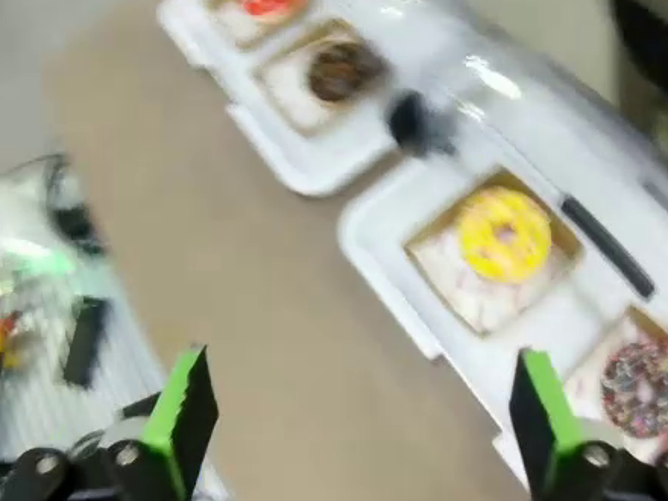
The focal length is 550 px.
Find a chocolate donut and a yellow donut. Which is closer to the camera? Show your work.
Chocolate donut: pixel (343, 67), depth ≈ 67.4 cm
Yellow donut: pixel (503, 226), depth ≈ 54.0 cm
Comparison: 54.0 < 67.4
Closer to the camera: yellow donut
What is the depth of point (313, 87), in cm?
67.9
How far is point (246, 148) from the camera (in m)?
0.70
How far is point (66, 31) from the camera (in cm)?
233.4
